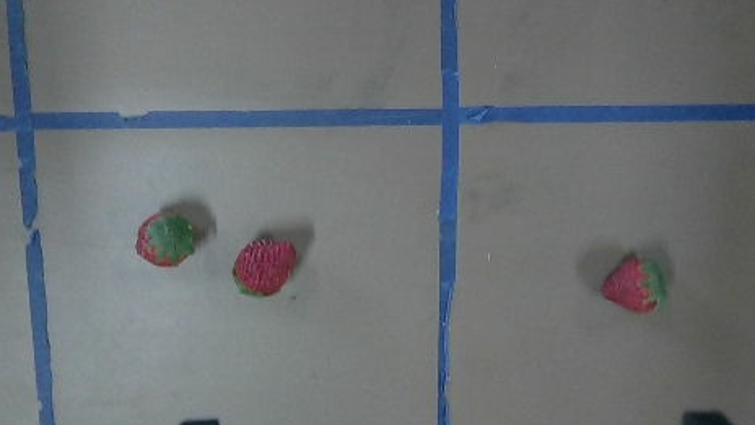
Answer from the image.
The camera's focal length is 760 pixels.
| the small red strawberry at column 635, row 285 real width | 31 millimeters |
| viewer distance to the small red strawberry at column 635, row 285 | 436 millimeters |
